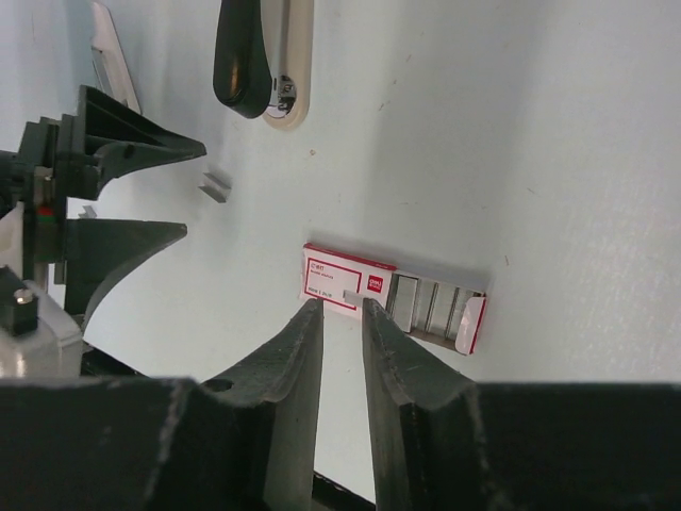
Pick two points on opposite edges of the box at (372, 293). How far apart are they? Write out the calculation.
True span ≈ 12.2 cm
Edge pixels: (302, 273), (479, 324)
Span in the image = √((479 - 302)² + (324 - 273)²) = 184 px
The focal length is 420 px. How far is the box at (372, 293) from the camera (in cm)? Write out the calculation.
Depth = focal length · true span / span in the image = 420 · 12.2 / 184 = 27.8 cm
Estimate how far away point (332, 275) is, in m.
0.282
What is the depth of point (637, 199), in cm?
20.3
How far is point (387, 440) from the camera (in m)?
0.063
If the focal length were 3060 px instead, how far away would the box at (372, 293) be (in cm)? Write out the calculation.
Depth = focal length · true span / span in the image = 3060 · 12.2 / 184 = 202.9 cm
